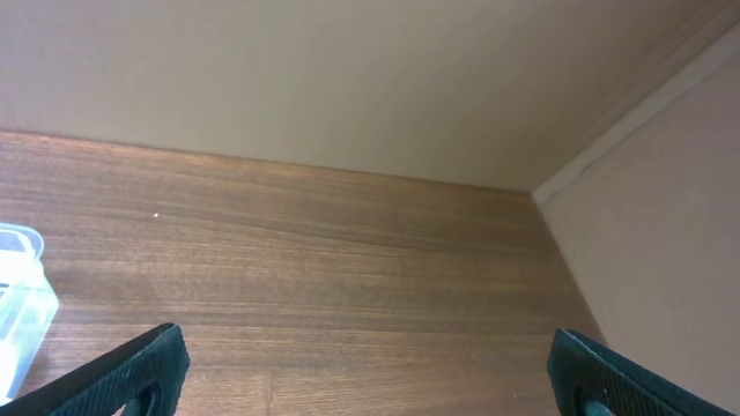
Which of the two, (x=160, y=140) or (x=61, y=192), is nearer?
(x=61, y=192)

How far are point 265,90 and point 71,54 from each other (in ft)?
0.625

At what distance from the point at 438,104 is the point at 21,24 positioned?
1.448 ft

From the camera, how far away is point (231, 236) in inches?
17.52

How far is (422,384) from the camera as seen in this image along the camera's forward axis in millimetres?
418

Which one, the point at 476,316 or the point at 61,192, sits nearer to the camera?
the point at 61,192

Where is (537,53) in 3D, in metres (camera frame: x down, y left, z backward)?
(-0.185, -0.206, -0.449)

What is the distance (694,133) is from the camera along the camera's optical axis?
48.3cm

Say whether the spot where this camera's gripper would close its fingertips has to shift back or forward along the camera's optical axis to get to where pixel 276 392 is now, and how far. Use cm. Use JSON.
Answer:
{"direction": "forward", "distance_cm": 26.8}

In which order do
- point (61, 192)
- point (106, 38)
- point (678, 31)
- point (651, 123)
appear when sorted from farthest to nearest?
point (651, 123), point (678, 31), point (61, 192), point (106, 38)

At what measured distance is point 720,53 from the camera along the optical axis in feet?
1.522

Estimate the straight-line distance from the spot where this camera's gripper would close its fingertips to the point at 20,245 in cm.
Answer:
31.9

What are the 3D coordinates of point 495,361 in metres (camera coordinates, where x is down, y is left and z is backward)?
(0.194, -0.162, -0.468)

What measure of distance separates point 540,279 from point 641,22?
14.34 inches

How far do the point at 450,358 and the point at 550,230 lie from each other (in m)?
0.345

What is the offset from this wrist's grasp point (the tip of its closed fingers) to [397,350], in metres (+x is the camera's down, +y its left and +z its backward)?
(0.131, -0.035, -0.336)

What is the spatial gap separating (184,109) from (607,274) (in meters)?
0.640

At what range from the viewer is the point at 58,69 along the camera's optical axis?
383 mm

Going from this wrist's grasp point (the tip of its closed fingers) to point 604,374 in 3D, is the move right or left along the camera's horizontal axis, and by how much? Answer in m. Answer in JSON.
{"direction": "right", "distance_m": 0.047}

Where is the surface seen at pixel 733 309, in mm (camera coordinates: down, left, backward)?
(121, -434, -440)

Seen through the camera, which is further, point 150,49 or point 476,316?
point 476,316

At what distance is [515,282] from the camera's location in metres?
0.561

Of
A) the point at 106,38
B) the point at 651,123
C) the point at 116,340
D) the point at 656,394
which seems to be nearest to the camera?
the point at 656,394

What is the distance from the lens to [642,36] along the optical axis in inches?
17.68

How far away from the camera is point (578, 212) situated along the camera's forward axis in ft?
2.041

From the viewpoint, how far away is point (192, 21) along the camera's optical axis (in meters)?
0.362

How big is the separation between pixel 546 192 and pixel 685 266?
239 mm
